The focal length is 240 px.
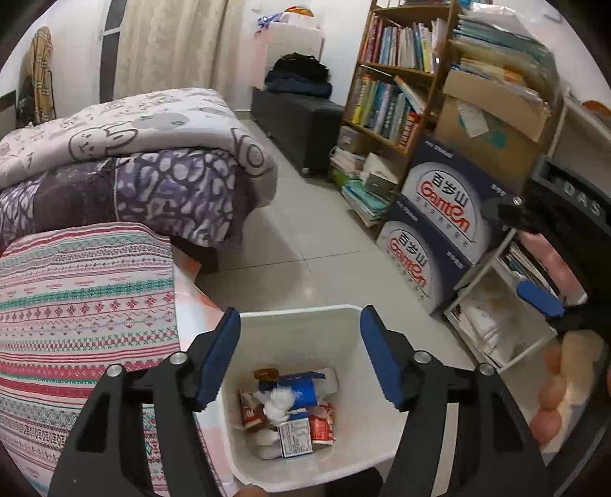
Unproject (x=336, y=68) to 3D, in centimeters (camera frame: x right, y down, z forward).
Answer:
(26.7, -139.3, 135.7)

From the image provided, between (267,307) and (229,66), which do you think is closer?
(267,307)

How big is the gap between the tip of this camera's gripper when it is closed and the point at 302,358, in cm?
31.6

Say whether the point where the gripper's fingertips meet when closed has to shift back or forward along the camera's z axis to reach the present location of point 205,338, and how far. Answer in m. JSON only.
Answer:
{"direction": "back", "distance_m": 0.047}

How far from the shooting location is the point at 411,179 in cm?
70.4

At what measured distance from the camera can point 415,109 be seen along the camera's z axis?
2.055 ft

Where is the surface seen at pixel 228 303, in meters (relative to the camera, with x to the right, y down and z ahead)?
(-0.195, 0.134, 0.606)

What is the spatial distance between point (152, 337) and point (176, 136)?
1.338 ft

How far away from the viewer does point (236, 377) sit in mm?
379

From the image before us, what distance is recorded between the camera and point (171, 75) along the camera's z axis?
1.512 meters

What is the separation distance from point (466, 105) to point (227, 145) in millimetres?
654

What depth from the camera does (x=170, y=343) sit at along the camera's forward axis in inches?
9.39

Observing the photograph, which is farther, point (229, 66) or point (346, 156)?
point (229, 66)

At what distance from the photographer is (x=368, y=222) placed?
0.905m

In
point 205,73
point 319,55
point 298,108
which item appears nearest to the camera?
point 298,108

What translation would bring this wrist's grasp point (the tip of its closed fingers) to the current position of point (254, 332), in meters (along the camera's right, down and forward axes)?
(-0.065, 0.076, 0.181)

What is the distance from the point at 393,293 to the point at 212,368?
0.756 m

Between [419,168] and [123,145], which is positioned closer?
[123,145]

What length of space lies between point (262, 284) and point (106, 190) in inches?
19.30

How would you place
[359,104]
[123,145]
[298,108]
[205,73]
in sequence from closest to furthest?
[123,145] → [359,104] → [298,108] → [205,73]

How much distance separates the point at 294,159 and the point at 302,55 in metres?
1.051

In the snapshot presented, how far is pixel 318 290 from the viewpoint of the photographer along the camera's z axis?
698 millimetres

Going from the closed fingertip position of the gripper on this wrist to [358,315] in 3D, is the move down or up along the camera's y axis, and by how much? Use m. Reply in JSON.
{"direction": "down", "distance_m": 0.058}

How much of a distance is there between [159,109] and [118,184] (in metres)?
0.488

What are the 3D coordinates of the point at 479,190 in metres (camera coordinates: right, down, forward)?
(0.477, -0.169, 0.479)

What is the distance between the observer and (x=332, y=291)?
708 millimetres

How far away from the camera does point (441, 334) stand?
63.9 centimetres
